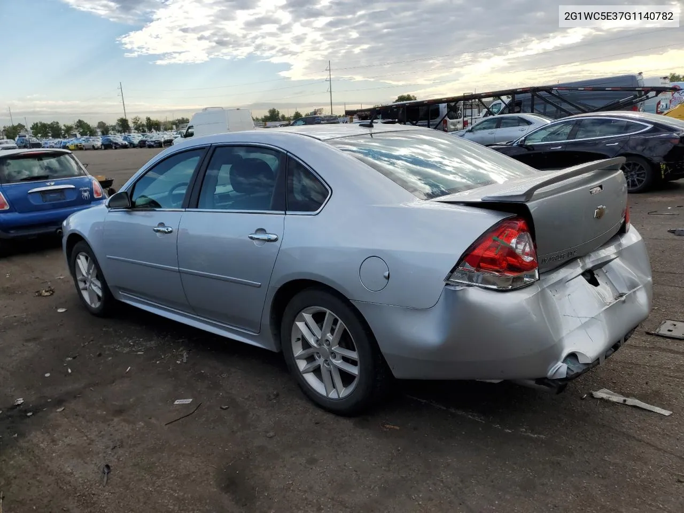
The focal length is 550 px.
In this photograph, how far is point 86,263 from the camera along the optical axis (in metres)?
5.14

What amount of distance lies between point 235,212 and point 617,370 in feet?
8.57

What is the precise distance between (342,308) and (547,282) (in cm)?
102

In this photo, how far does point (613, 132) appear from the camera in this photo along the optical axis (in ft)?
32.0

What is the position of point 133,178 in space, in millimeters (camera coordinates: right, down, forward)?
(-1745, -650, 4582)

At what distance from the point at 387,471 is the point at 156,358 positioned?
88.9 inches

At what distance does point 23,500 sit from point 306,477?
4.49 ft

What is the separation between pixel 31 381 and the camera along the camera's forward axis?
3941 millimetres

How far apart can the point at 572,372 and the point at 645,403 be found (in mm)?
864

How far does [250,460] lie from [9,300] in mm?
4529

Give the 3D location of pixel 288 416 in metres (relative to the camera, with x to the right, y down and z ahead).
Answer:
(-0.32, 0.94, 3.23)

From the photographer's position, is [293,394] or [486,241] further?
[293,394]

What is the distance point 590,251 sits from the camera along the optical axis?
2908mm

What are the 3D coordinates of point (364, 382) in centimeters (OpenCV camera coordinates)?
(12, 67, 293)

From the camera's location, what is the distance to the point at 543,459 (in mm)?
2641

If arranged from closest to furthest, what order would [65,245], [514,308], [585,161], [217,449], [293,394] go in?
1. [514,308]
2. [217,449]
3. [293,394]
4. [65,245]
5. [585,161]

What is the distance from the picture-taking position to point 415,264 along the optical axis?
101 inches

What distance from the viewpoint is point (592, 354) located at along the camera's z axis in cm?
259

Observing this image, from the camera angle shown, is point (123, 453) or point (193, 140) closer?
point (123, 453)

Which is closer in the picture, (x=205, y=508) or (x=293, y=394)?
(x=205, y=508)

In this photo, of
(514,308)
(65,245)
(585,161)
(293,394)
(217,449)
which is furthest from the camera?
(585,161)

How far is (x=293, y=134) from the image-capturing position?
349 cm

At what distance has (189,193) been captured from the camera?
12.8ft
